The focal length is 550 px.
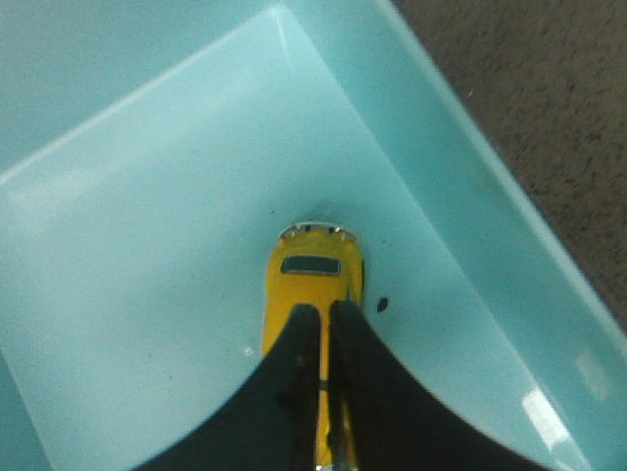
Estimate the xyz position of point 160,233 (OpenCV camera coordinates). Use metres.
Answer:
(-0.078, -0.001, 0.285)

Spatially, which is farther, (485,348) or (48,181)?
(48,181)

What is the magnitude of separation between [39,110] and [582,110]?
0.874 feet

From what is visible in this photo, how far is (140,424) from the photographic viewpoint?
0.887ft

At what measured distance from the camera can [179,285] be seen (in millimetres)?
280

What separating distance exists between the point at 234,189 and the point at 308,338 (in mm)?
199

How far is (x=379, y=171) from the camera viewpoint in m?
0.278

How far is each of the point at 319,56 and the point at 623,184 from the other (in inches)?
6.56

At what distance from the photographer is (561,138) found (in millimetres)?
284

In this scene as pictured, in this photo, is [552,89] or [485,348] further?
[552,89]

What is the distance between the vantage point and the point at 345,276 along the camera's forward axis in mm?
235

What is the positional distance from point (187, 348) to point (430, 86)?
17.2 centimetres

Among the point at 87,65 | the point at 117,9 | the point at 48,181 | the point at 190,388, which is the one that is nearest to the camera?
the point at 117,9

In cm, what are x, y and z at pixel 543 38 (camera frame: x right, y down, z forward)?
(12.3, -10.6, 29.5)

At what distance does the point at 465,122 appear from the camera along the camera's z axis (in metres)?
0.177

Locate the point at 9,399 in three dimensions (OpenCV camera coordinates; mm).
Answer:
(-142, 76, 266)

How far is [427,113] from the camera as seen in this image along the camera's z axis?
0.198 meters

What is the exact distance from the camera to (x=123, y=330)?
10.97 inches

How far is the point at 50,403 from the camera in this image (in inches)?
10.84

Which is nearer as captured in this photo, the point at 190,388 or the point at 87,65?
the point at 87,65

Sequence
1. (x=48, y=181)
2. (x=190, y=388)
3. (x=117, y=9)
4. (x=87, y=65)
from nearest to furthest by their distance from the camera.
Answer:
(x=117, y=9) < (x=87, y=65) < (x=190, y=388) < (x=48, y=181)

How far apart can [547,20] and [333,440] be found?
284 mm

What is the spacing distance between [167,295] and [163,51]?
12.0cm
